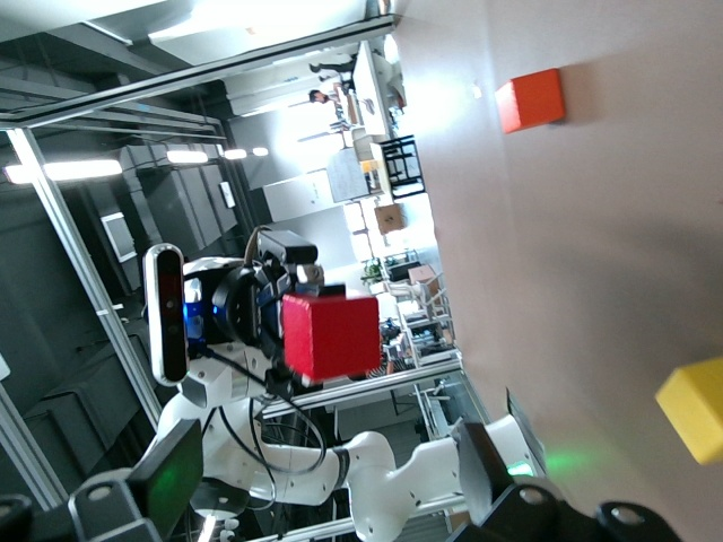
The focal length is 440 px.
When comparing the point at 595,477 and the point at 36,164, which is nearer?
the point at 595,477

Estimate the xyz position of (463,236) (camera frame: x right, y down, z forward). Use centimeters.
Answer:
(23.8, -8.7, 105.0)

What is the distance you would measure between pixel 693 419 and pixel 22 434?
135.2 centimetres

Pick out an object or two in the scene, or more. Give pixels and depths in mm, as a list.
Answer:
- red block (329, 335): 251 mm

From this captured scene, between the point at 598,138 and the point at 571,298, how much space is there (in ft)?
0.69

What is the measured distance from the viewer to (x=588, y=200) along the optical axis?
1.443 ft

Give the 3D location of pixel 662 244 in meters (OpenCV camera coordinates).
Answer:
(0.236, -0.023, 0.344)

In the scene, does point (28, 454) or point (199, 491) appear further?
point (28, 454)

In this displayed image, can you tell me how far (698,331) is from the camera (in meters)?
0.33

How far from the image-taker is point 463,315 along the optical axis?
1304 mm

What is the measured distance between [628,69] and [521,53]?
0.20 meters

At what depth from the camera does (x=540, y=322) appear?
26.12 inches

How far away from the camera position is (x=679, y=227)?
1.053ft

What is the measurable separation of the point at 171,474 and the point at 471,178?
817mm

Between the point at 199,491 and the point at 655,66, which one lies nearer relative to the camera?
the point at 655,66

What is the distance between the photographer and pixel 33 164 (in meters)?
1.41

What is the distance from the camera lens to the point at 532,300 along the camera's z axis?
676 mm

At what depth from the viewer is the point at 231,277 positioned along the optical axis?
345 millimetres
